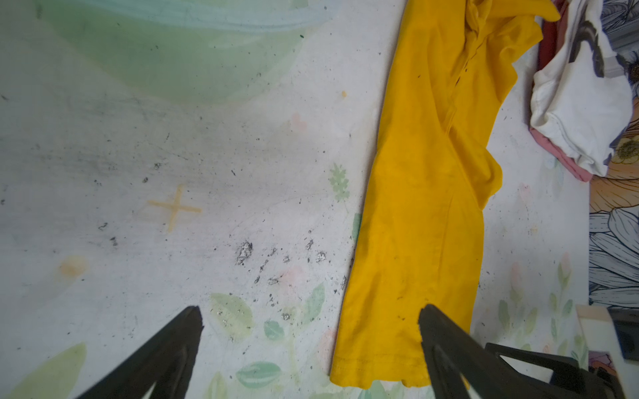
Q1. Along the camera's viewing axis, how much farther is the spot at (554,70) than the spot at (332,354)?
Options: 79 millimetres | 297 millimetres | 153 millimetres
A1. 153 millimetres

